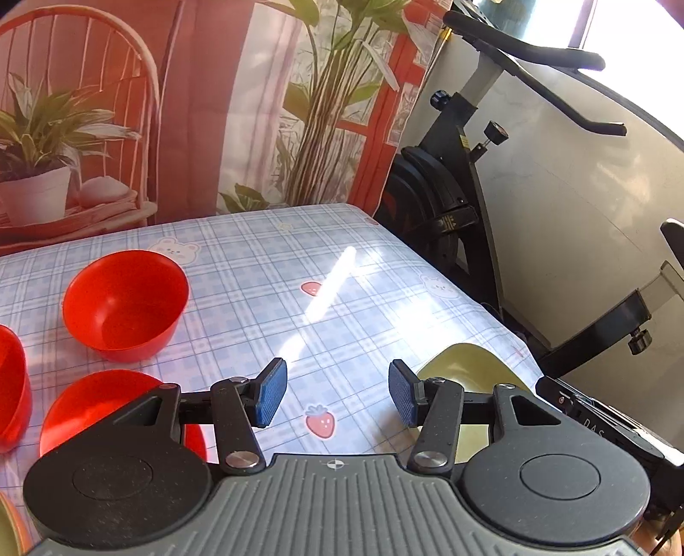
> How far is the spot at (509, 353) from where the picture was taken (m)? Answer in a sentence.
The depth is 0.374 metres.
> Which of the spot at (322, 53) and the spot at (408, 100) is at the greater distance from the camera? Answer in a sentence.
That would be the spot at (408, 100).
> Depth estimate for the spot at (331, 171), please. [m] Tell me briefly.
0.606 metres, roughly.
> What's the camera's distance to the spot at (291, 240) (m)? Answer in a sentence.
It's roughly 0.419 metres from the lens.
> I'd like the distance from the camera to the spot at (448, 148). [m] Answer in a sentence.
The camera is 0.666 metres from the spot at (448, 148).
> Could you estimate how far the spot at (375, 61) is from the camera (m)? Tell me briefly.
Somewhere near 0.470 metres.
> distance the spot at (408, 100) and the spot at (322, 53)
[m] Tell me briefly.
Just about 0.231 metres.
